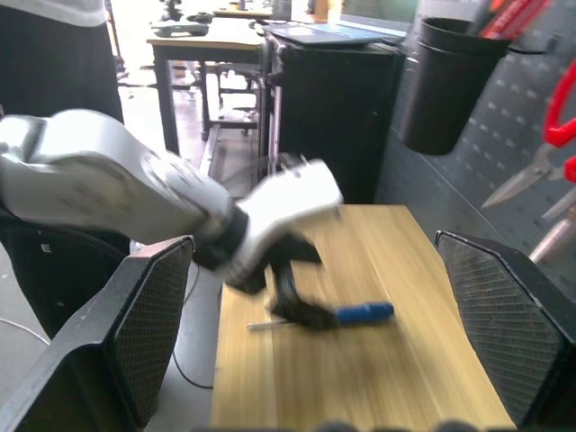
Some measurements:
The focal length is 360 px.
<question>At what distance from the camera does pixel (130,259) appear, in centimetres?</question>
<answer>about 8.0 centimeters</answer>
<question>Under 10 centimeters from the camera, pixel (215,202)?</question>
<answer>nope</answer>
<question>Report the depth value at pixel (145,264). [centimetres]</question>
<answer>about 7.7 centimeters</answer>
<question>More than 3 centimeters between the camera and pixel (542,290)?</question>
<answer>yep</answer>
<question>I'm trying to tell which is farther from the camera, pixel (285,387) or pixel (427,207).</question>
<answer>pixel (427,207)</answer>
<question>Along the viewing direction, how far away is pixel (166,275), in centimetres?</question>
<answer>about 8.4 centimeters</answer>
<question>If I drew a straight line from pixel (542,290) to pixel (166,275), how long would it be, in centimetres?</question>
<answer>about 7.9 centimeters</answer>
